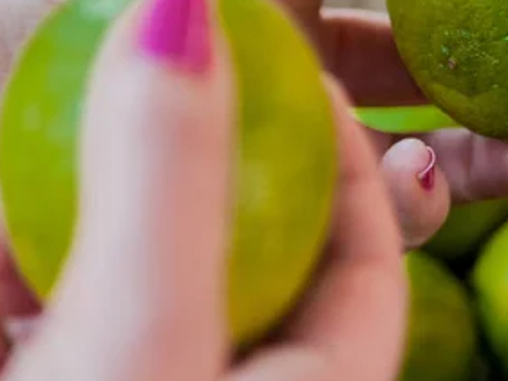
(1) i need the depth for the blurred lime seen at (263, 139)
Solution: 264 millimetres
(2) Now find how far the blurred lime seen at (263, 139) is from the surface at (201, 322).
Solution: 35 millimetres
(3) The surface at (201, 322) — depth?
Solution: 241 millimetres
(4) How far would I have to move to get from the surface at (129, 114) to the surface at (42, 219) in a straight line?
Solution: 39 millimetres
(5) what depth is the surface at (42, 219) at
Solution: 267 millimetres
(6) How far from the camera would you say the surface at (129, 114) is?
Solution: 237 millimetres
(7) Find out if the surface at (149, 147) is farther than 310 millimetres from the camera
Solution: No
